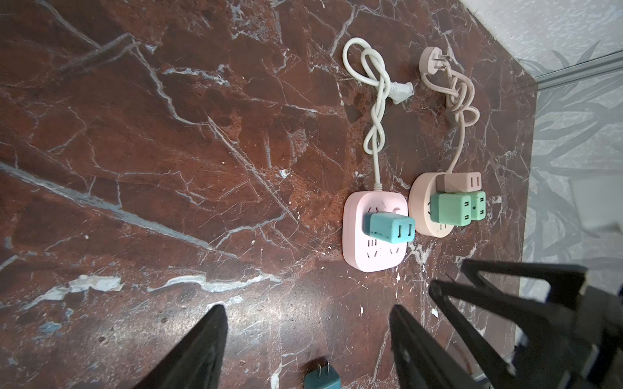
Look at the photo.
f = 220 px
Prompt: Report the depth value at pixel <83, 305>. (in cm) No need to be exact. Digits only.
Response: 17

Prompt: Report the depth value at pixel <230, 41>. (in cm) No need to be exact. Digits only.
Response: 22

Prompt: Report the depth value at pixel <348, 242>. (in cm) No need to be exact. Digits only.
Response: 28

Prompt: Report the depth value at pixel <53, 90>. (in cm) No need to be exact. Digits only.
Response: 16

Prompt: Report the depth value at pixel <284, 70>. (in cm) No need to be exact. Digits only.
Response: 25

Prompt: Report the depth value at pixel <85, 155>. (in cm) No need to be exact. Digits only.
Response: 17

